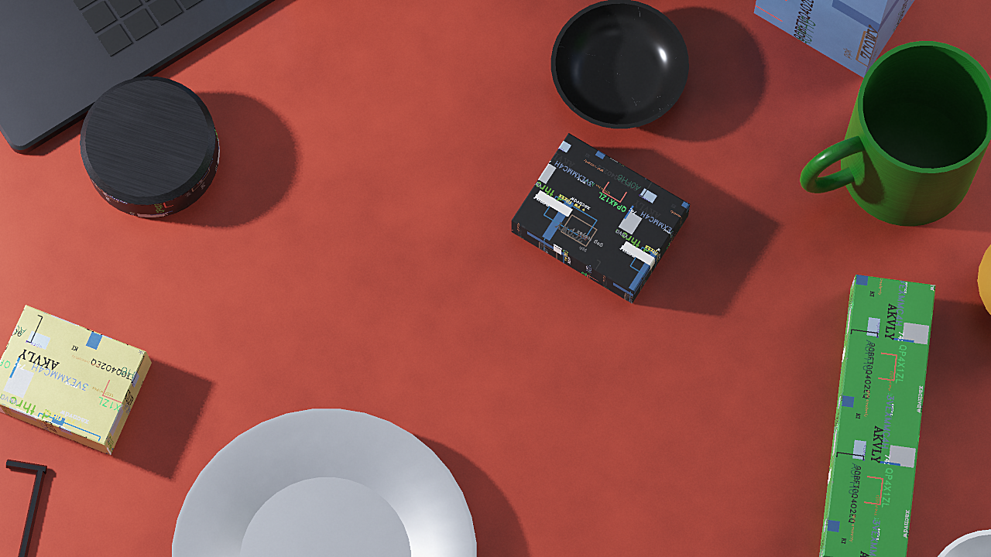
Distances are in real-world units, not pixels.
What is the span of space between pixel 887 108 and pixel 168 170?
0.46 m

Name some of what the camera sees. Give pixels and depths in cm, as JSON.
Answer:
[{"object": "mug", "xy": [916, 128], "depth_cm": 192.8}]

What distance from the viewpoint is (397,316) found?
1901 mm

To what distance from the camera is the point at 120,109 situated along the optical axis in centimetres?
190.5

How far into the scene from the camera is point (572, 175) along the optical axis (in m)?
1.90

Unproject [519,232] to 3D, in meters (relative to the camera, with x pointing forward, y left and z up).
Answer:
(1.905, -0.015, 0.029)

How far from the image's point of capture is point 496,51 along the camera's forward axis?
6.397ft

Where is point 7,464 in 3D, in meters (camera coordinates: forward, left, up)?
(1.873, 0.300, -0.115)

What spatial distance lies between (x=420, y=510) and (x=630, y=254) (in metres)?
0.20

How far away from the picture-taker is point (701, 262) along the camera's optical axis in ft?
6.26

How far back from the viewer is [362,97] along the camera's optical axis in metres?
1.94

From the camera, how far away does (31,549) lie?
73.34 inches

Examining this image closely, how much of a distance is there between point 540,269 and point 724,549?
0.21 meters

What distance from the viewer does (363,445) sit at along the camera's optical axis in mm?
1866

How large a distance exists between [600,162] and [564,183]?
26 millimetres
